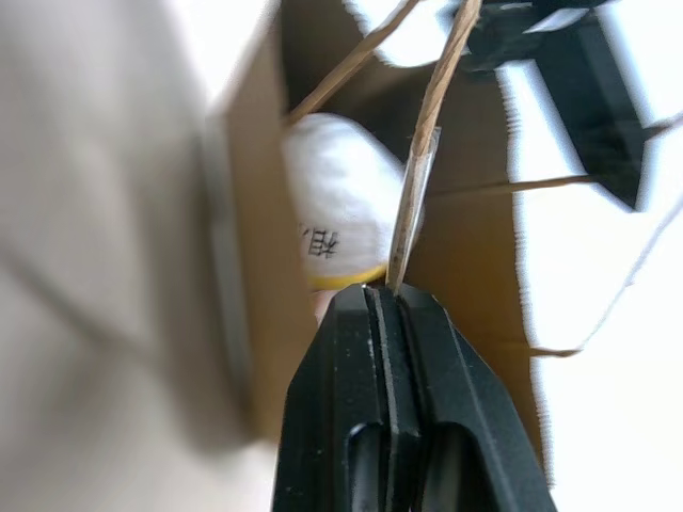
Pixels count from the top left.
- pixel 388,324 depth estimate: 7.2cm.
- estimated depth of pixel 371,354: 6.4cm.
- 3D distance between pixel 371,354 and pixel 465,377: 1.4cm.
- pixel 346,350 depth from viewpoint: 6.5cm.
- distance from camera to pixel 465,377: 6.1cm.
